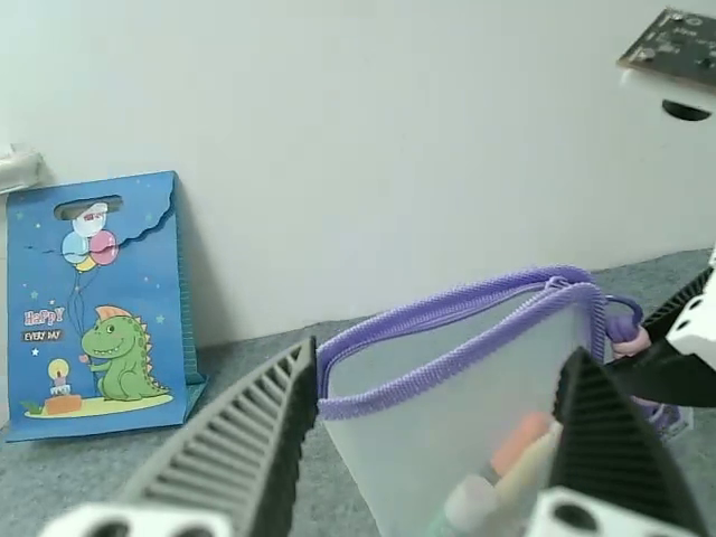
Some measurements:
Does the surface at (448, 281) sit beyond the 1000 mm mark from the camera? Return JSON.
=> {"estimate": false}
Looking at this photo, what's the depth of the surface at (457, 142) (millimeters)? Return JSON.
=> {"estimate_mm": 534}
Please estimate how far the surface at (621, 283) lies from the surface at (189, 173). Measure in millimeters. Return JSON.
=> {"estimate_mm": 485}
Along the viewing direction, how far away is the surface at (41, 462) (millimeters)? Return JSON.
=> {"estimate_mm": 499}
How far off is the surface at (7, 491) from whoever took this picture (millimeters)? Return JSON.
=> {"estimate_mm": 471}
Find the real distance, not the image one, between the surface at (41, 462) and the surface at (7, 491). Measure in millimeters. Return JSON.
=> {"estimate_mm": 37}
how far away is the surface at (189, 173) from the camera in this shot
Measure in millimeters. Return JSON.
=> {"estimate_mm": 548}
How far away does the surface at (150, 114) sit from the point where this was shot (millimeters)? Return JSON.
=> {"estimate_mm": 524}
